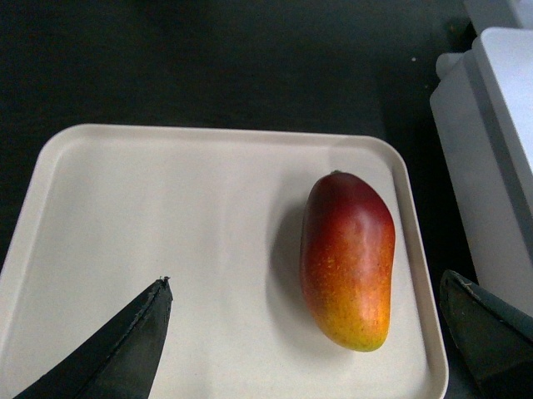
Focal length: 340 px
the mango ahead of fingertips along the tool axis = 0.093 m
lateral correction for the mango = Right 0.038 m
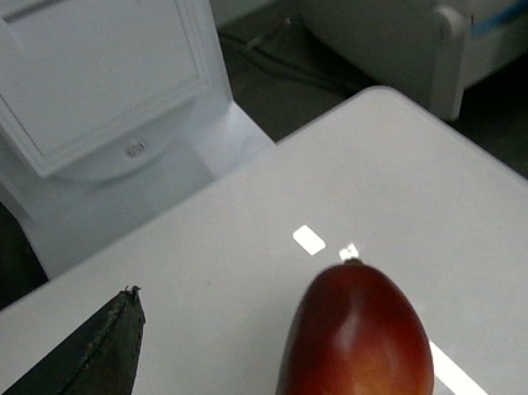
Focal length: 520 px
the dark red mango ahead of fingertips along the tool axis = 0.048 m
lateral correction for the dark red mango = Right 0.011 m
